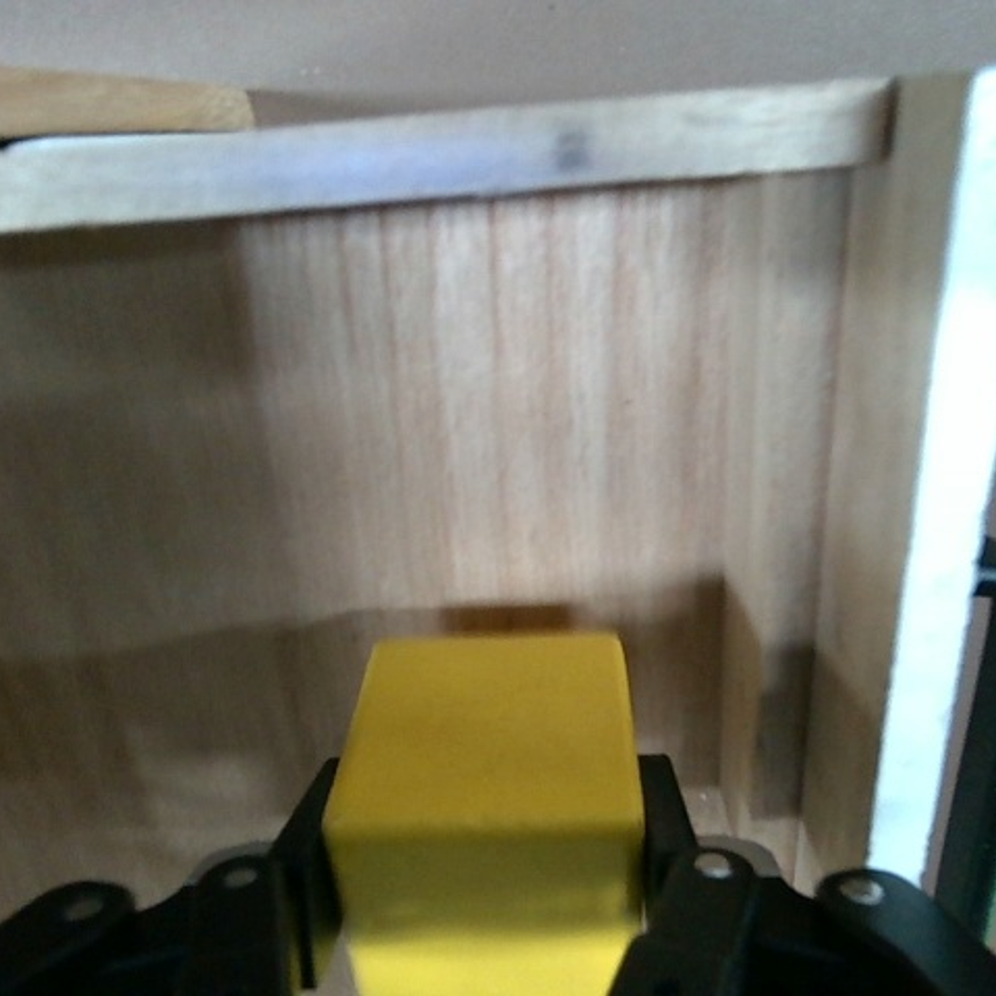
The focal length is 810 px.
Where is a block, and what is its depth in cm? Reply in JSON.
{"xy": [486, 789], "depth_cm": 12.7}
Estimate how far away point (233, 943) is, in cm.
9.4
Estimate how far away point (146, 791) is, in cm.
18.9
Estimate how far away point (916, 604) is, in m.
0.104
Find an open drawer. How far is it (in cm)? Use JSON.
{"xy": [507, 459], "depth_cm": 15.3}
